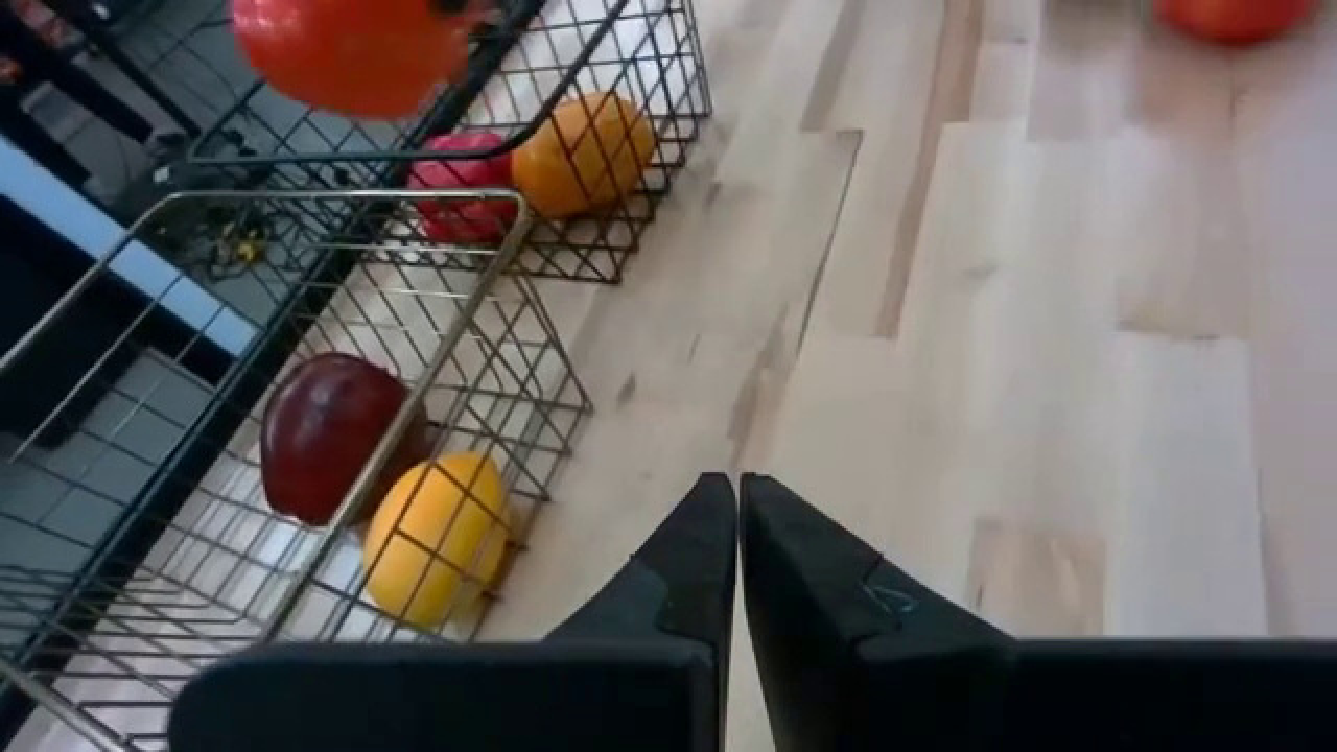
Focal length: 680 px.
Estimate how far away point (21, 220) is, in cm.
127.7
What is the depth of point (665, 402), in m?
0.340
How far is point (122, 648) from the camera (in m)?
0.368
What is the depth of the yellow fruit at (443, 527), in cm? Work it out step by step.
True size ≈ 7.3 cm
Edge pixels: (399, 615), (480, 455)
Size in pixels = sqrt((480 - 399)^2 + (615 - 455)^2) = 179 px
Depth = focal length * true size / size in pixels = 680 * 7.3 / 179 = 27.7 cm
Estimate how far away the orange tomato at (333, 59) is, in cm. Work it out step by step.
True size ≈ 6.4 cm
Edge pixels: (249, 59), (466, 59)
Size in pixels = 466 - 249 = 217 px
Depth = focal length * true size / size in pixels = 680 * 6.4 / 217 = 20.1 cm
